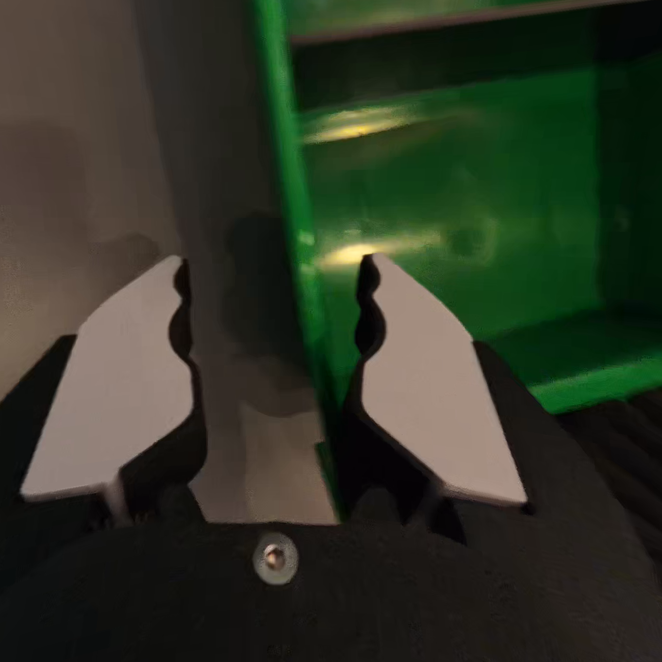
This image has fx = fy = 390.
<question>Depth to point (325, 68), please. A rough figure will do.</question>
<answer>about 14 cm</answer>
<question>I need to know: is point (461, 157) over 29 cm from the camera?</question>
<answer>no</answer>
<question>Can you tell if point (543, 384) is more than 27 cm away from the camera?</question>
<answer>no</answer>
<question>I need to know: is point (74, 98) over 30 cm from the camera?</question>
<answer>no</answer>
